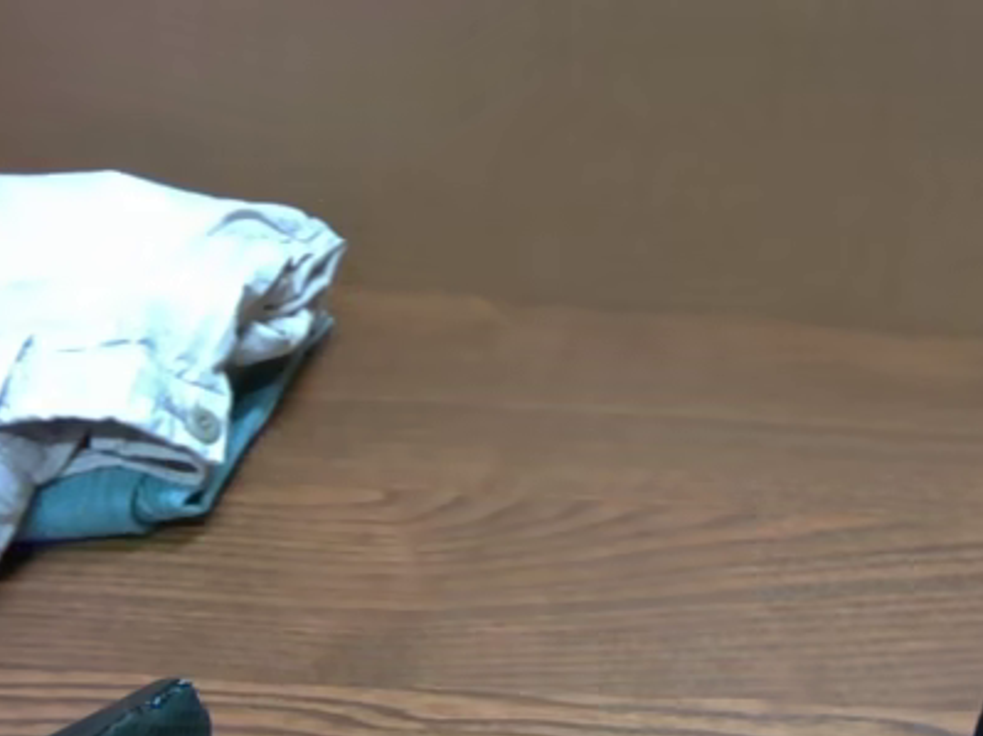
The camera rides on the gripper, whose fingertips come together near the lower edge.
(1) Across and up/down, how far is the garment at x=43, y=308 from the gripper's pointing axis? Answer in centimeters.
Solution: Move the gripper 23.8 centimeters to the left and 2.5 centimeters down.
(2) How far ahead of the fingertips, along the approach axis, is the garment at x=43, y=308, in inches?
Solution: 10.3 inches.
